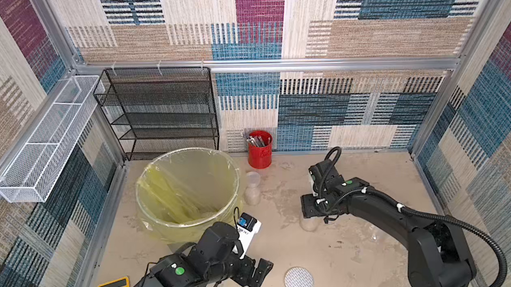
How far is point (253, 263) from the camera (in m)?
0.656
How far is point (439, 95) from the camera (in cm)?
105.4
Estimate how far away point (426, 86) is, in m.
1.052
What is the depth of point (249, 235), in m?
0.672
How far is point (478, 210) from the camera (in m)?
0.929
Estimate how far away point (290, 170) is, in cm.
118.2
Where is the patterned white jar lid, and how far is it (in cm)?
(298, 281), 89.3 cm
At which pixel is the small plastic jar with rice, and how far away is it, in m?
(252, 195), 1.042 m
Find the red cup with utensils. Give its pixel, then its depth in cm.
(259, 142), 105.8 cm
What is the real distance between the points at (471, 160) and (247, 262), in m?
0.782
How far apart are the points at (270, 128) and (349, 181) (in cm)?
54.5
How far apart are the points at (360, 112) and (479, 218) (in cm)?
51.5
